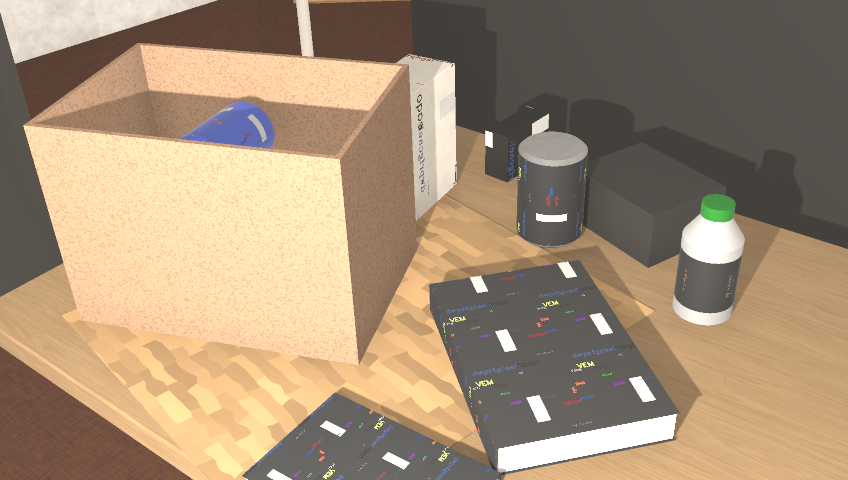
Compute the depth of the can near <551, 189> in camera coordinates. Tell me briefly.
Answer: Approximately 1000 mm.
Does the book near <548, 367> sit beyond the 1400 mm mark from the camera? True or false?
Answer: False.
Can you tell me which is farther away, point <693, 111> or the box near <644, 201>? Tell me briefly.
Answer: Looks like point <693, 111>.
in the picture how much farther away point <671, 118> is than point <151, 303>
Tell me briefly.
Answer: My estimate is 305 mm.
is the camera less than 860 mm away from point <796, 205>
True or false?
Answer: False.
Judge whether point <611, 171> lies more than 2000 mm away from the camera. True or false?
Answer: False.
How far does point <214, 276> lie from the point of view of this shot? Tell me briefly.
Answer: The depth is 880 mm.
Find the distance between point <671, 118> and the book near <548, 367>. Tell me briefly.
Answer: 523 mm or so.
